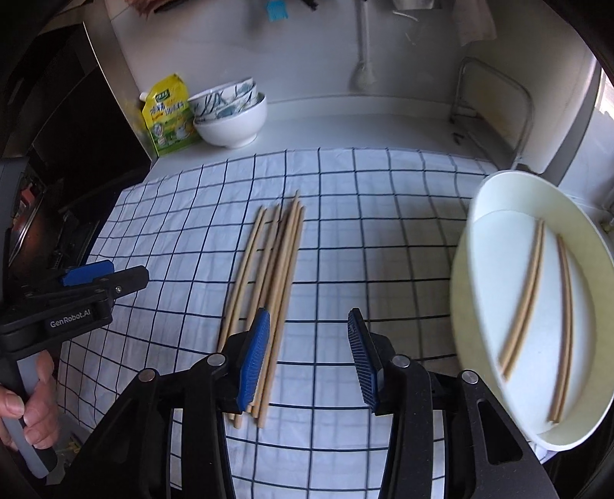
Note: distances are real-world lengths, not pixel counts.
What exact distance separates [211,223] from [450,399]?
0.987 ft

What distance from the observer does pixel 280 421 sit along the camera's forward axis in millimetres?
165

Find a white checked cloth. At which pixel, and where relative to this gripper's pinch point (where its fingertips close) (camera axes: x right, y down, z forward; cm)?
(384, 230), offset (8.3, -7.0, 11.9)

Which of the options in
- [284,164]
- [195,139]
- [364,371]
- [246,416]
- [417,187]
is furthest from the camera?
[195,139]

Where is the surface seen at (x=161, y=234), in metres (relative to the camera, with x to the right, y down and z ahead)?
(-0.213, -0.039, 0.294)

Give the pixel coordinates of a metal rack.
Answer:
(495, 111)

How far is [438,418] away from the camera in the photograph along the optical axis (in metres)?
0.145

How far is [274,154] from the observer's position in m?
0.311

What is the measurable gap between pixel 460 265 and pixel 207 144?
1.588ft

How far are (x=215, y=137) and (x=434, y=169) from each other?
0.338 metres

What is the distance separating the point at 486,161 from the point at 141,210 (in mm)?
569

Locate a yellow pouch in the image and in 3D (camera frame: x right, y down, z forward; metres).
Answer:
(167,115), at (-0.303, -0.315, 0.369)

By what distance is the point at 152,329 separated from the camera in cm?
22.0

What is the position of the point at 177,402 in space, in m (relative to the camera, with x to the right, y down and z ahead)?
(-0.045, 0.048, 0.061)

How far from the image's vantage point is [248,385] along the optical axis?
0.072 m

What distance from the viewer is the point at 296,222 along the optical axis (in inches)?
10.37

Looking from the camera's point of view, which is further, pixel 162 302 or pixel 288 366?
pixel 162 302

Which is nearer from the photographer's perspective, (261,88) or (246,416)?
(246,416)

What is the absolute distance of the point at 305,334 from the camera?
203 millimetres

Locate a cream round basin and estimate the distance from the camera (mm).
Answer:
[499, 268], 179 mm

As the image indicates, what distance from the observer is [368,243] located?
0.795 feet
